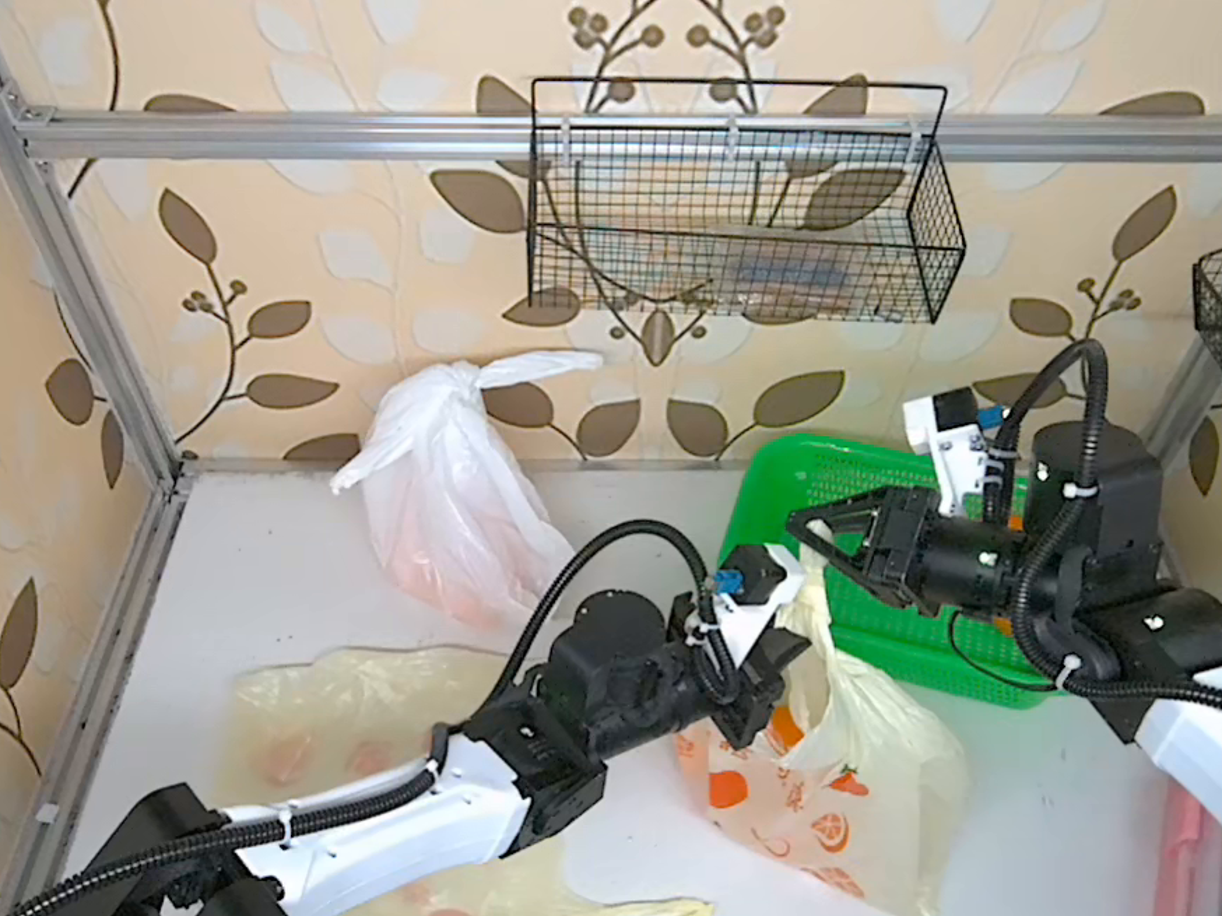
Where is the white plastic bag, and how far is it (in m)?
(464, 530), 1.002 m
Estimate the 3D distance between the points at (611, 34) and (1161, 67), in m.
0.485
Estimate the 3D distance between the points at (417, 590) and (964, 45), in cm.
71.1
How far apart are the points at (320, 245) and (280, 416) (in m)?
0.232
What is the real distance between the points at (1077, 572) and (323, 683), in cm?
69.3
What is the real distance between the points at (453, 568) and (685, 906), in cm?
38.3
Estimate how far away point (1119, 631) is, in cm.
54.8
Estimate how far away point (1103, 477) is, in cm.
54.8
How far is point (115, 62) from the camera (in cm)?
90.4
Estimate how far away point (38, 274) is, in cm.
102.5
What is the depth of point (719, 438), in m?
1.237
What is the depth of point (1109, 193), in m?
0.985
